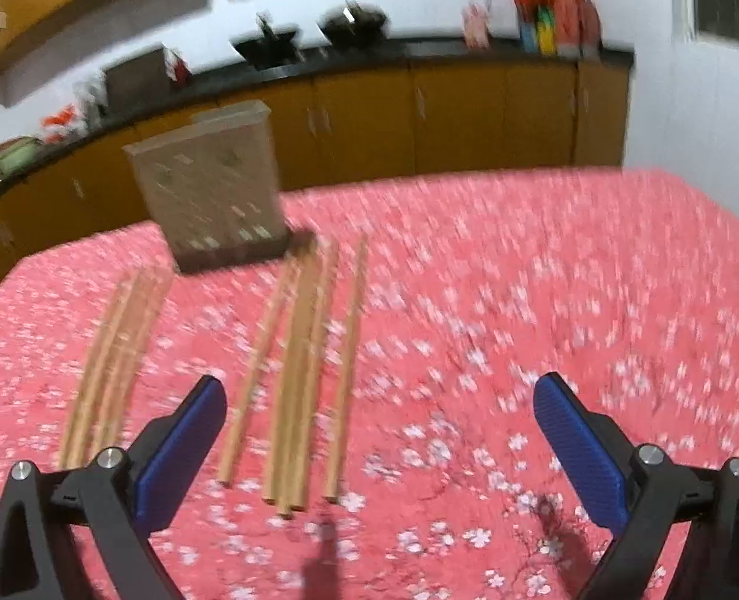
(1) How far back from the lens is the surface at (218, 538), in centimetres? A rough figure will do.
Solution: 16 cm
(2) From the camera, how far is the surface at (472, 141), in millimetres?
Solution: 1440 mm
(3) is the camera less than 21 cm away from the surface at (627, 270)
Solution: no
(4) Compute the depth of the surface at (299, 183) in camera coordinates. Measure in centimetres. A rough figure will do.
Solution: 146 cm
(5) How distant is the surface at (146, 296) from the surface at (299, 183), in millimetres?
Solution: 1224 mm
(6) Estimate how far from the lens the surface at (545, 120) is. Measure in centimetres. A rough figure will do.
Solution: 139 cm
